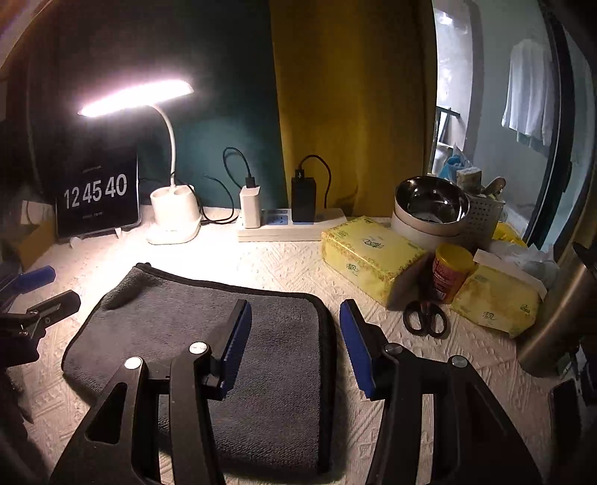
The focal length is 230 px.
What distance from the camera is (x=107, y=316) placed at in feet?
0.67

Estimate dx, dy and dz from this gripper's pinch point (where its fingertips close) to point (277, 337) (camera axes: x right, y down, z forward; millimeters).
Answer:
(-18, 55, 83)

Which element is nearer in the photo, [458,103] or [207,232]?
[207,232]

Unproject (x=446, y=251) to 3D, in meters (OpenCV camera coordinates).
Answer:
(0.191, 0.009, 0.247)

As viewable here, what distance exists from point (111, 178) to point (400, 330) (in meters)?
0.57

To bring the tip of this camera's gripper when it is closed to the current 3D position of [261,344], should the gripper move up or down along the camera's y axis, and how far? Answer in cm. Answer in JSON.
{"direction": "down", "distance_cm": 6.0}

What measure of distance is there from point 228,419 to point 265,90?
42.7 cm

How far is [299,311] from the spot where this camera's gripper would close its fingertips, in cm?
11.7

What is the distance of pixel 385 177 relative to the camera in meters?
0.36

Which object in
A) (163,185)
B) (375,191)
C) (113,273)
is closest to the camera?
(113,273)

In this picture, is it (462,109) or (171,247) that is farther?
(462,109)

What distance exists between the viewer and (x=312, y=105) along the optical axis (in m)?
0.32

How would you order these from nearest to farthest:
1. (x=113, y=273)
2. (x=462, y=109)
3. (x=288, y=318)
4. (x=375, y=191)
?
(x=288, y=318)
(x=113, y=273)
(x=375, y=191)
(x=462, y=109)

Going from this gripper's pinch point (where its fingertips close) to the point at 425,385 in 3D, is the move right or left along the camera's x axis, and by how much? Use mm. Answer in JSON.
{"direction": "right", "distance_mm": 44}

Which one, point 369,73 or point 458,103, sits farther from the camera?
point 458,103

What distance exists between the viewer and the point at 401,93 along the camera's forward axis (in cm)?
26.6

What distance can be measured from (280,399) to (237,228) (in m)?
0.27

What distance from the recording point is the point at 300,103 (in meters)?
0.33

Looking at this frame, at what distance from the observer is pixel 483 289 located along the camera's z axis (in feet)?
0.66

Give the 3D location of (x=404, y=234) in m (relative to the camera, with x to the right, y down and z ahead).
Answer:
(0.150, -0.014, 0.292)

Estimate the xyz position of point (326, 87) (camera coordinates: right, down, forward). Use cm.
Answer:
(4.8, -24.5, 29.8)

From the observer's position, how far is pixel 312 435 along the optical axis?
12.5 centimetres

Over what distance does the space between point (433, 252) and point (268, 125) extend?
0.32 meters

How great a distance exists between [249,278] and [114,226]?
332 mm

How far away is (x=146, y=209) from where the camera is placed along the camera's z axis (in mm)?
459

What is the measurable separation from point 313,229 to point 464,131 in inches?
82.30

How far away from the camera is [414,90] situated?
264mm
